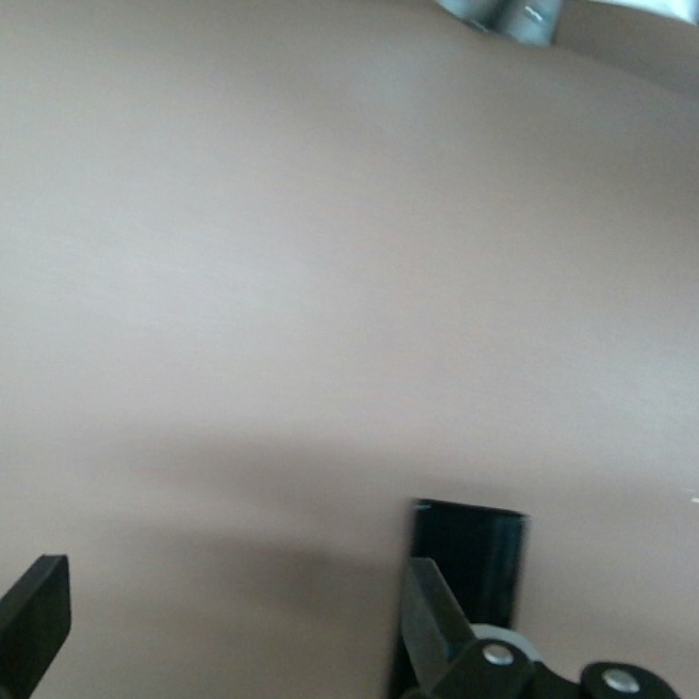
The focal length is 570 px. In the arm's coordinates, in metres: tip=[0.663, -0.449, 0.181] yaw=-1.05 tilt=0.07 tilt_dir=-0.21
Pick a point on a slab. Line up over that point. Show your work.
Slab: pixel (465, 575)
Where the gripper would land: (243, 446)
Error right in the picture ≈ 0.136 m
Error up in the picture ≈ -0.083 m
Picture right, in the arm's axes = (cos(yaw), sin(yaw)) = (cos(-1.05), sin(-1.05)) = (0.498, -0.867)
Picture up, in the arm's axes = (-sin(yaw), cos(yaw)) = (0.867, 0.498)
Move = error right · picture right + error up · picture up = 0.136 · (0.498, -0.867) + (-0.083) · (0.867, 0.498) = (-0.004, -0.159) m
New position = tip + move = (0.663, -0.449) + (-0.004, -0.159) = (0.659, -0.608) m
Length of the move = √((-0.004)² + (-0.159)²) = 0.159 m
Lined up before the move (within 0.02 m)? 0.159 ≥ 0.02, so no
